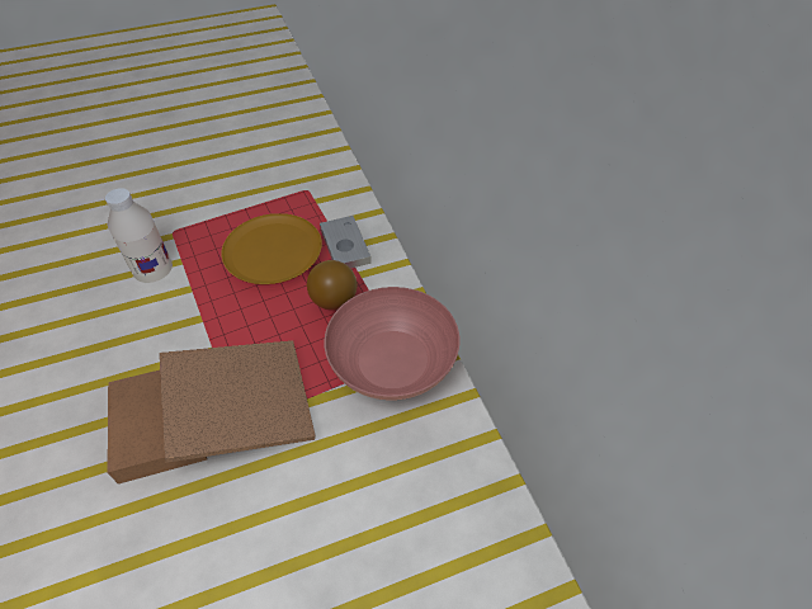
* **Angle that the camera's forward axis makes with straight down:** 40 deg
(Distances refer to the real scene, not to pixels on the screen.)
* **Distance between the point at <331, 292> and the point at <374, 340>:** 8 cm
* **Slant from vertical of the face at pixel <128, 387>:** 90 deg
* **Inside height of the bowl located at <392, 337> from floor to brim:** 4 cm
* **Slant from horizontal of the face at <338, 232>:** 1 deg
